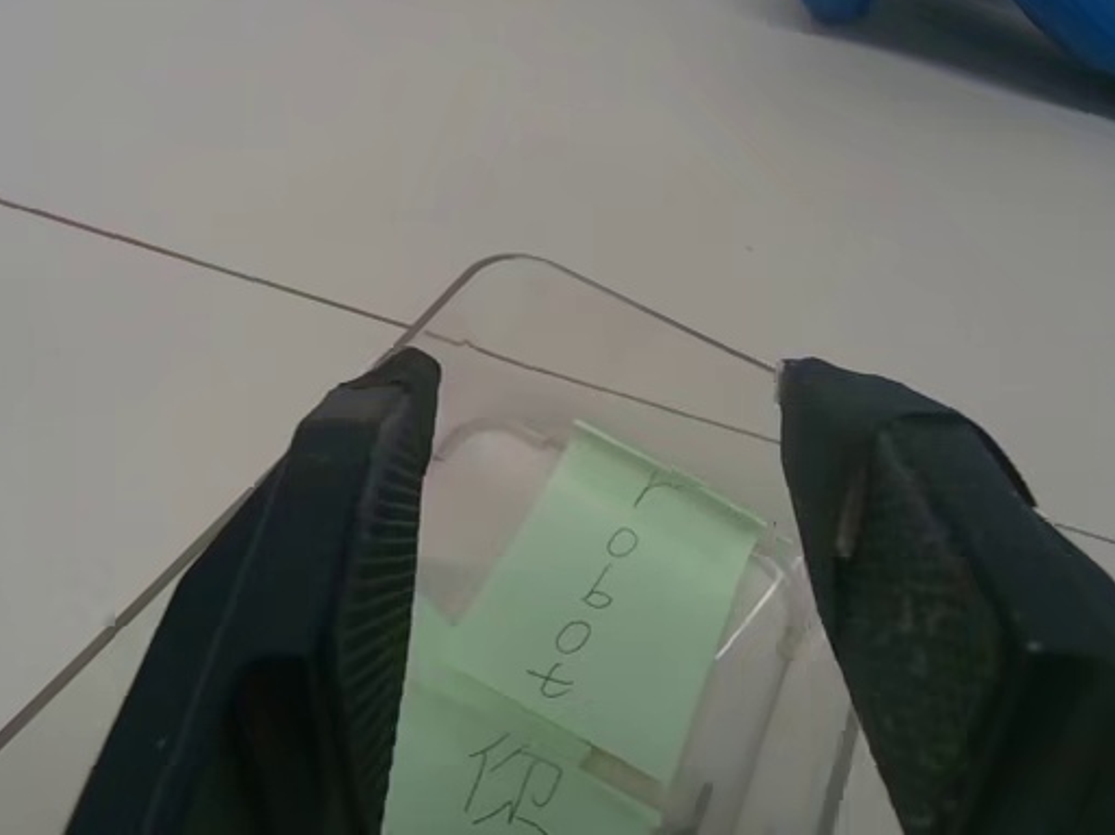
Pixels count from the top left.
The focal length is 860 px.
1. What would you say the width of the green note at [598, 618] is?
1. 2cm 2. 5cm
2
